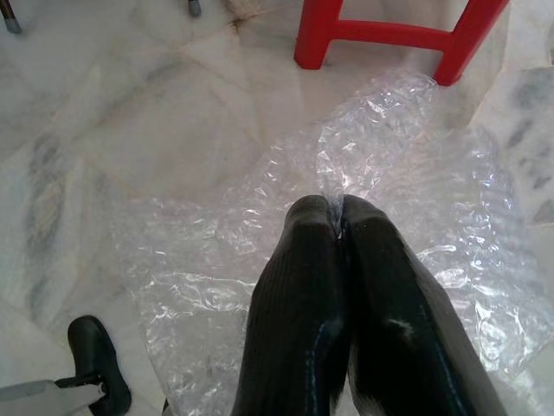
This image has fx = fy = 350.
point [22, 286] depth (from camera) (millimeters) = 699
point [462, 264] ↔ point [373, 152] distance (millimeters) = 45
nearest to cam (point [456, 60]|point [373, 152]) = point [373, 152]
